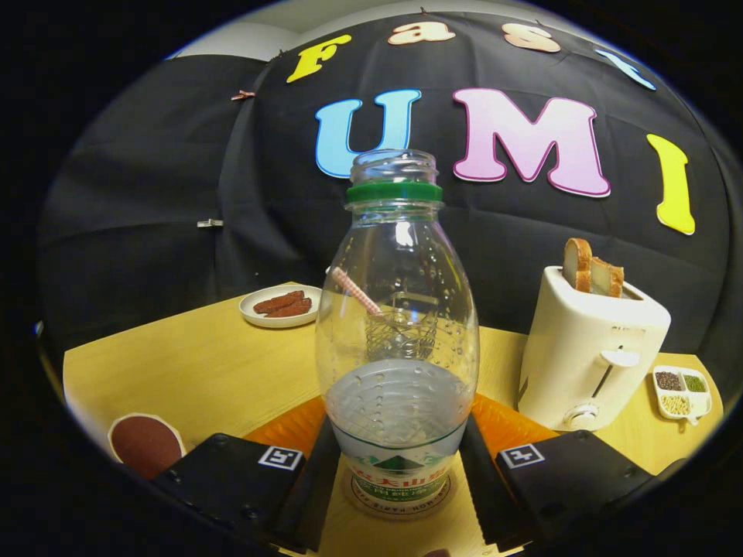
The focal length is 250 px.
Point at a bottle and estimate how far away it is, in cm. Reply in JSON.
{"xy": [396, 319], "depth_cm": 7.8}
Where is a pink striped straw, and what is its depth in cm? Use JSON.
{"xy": [337, 273], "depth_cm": 8.3}
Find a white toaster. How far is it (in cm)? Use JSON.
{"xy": [596, 333], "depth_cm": 15.2}
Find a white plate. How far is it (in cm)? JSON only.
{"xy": [265, 322], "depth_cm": 43.0}
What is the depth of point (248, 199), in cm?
79.9
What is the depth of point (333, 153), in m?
0.599
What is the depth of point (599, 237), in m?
0.386
